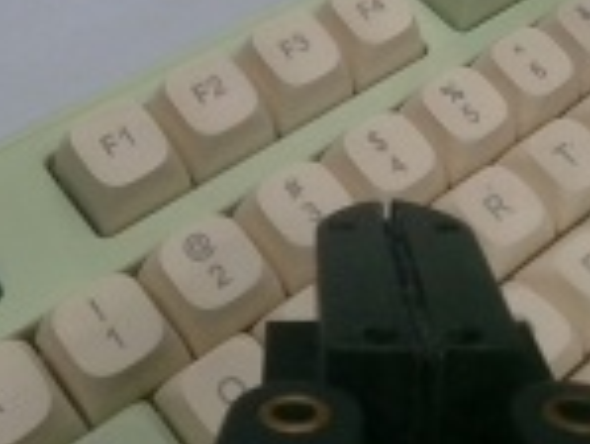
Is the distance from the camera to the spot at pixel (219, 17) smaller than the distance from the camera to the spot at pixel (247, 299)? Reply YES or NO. NO
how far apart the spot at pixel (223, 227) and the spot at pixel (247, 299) Approximately 12 mm.
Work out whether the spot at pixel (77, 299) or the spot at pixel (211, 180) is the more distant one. It would be the spot at pixel (211, 180).
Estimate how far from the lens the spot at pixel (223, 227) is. Looks like 139 mm.
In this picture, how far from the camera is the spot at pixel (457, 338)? 75 mm, roughly.
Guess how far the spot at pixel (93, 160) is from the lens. I'd estimate 142 mm.
